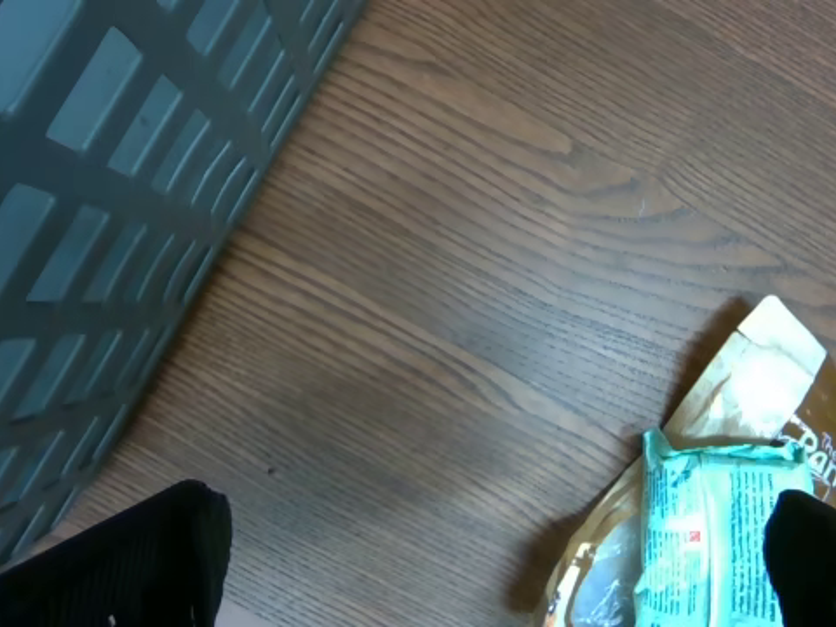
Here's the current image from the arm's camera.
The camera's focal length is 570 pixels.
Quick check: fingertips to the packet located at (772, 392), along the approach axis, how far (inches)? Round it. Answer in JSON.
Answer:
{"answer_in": 6}
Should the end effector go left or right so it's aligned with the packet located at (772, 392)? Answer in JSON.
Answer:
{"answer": "right"}
